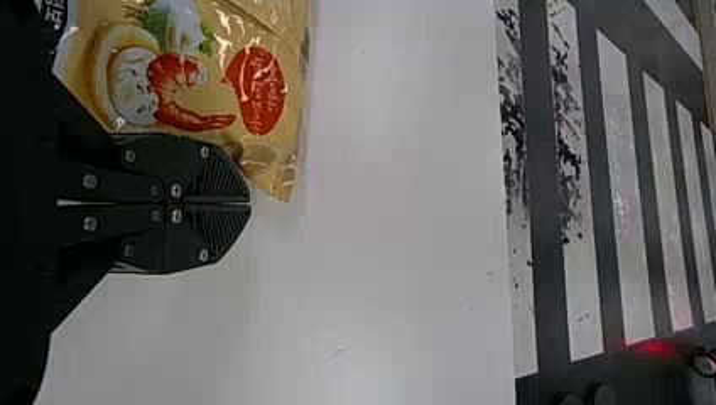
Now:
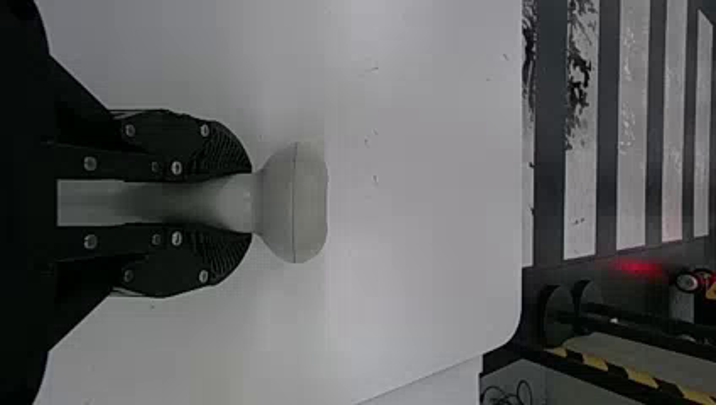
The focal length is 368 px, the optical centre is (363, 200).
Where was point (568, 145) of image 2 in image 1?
[565, 239]
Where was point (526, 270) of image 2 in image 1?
[530, 378]
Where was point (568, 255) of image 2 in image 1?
[575, 357]
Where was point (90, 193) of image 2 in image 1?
out of view
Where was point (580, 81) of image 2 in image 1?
[571, 175]
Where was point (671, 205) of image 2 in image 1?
[677, 290]
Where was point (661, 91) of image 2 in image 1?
[651, 177]
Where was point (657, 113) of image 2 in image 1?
[650, 199]
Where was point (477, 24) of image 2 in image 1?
[454, 261]
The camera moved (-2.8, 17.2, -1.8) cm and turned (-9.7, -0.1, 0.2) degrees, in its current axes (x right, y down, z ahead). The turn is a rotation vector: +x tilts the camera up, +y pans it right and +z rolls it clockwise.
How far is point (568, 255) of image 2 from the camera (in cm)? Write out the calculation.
Match in image 1: (575, 357)
Lens distortion: small
Without the rotation = (575, 357) rotated by (9.7, 0.1, -0.2) degrees = (565, 287)
Disparity in y = 287 - 255 = 32 px
Pixels from centre = 287 - 200 = 87 px
Depth = (focal length * move down - pixels from centre * move ahead) / disparity = (368 * 17.2 - 87 * (-1.8)) / 32 = (6329.6 - (-156.6)) / 32 = 6486.2 / 32 = 202.7 cm
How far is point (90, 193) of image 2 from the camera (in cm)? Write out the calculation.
Match in image 1: out of view, so can't triangulate
Depth ≈ 18.3 cm
